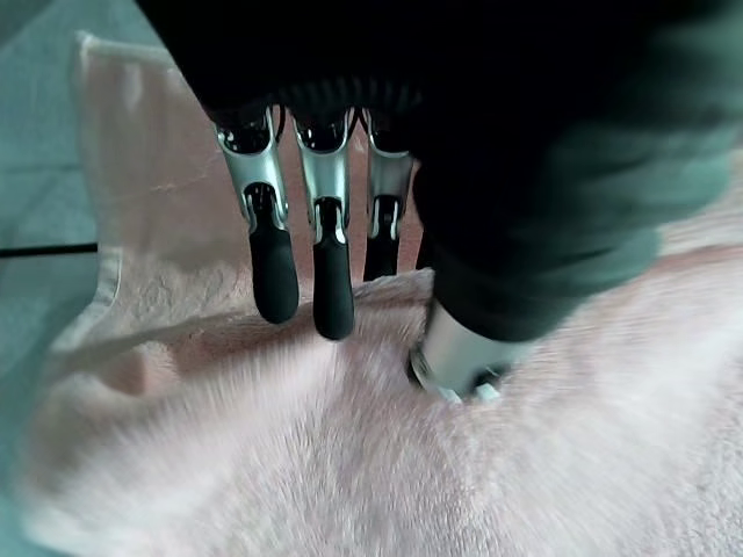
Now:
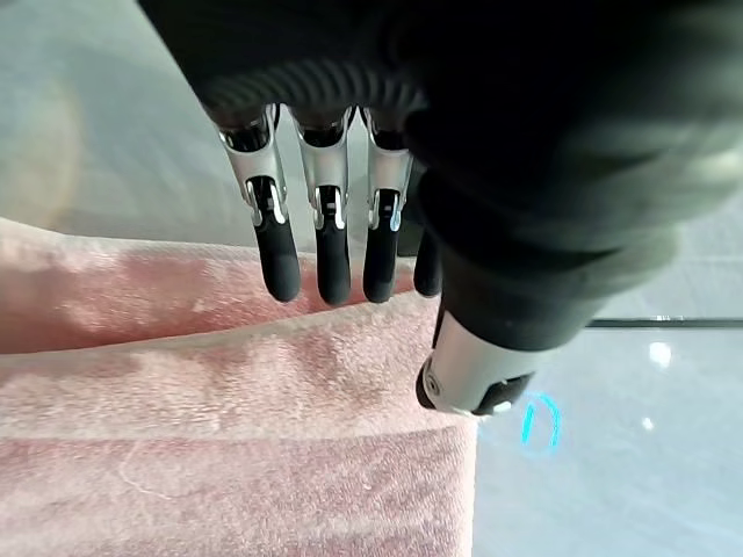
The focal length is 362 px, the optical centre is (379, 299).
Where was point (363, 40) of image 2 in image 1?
on the gripper
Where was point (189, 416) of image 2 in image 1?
hidden
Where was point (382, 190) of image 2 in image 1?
on the gripper
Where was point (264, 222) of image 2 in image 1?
on the gripper
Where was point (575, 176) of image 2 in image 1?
on the gripper
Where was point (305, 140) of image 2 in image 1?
on the gripper
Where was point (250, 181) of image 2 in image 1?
on the gripper
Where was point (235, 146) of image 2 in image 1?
on the gripper
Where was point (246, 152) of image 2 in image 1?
on the gripper
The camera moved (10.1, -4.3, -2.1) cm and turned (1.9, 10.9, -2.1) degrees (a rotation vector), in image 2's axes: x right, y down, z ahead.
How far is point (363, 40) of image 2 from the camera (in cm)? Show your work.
In image 1: it moves with the camera, so can't triangulate
Depth ≈ 5.5 cm
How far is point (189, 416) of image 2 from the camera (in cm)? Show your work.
In image 1: hidden, so can't triangulate
Depth ≈ 18.1 cm
